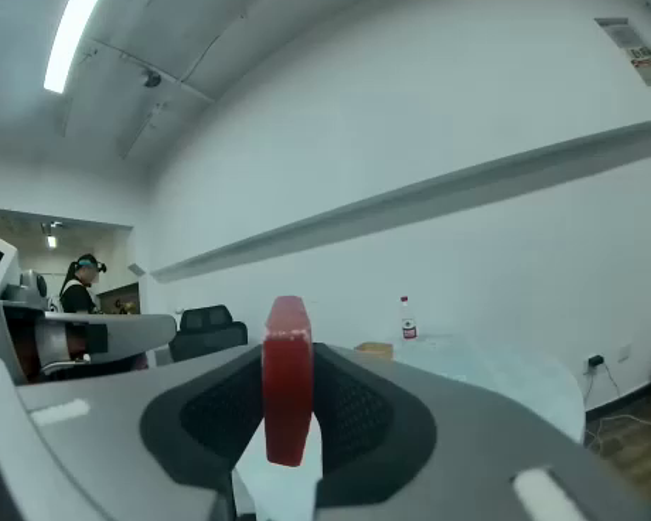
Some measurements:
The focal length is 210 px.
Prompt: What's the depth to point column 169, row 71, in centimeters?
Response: 122.6

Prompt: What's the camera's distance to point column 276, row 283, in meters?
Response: 1.554

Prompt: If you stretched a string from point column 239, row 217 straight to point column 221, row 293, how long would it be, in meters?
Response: 0.800

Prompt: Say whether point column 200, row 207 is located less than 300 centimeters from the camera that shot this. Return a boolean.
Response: True

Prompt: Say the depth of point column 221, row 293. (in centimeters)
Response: 185.7

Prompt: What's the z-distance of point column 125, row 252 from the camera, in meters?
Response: 2.787

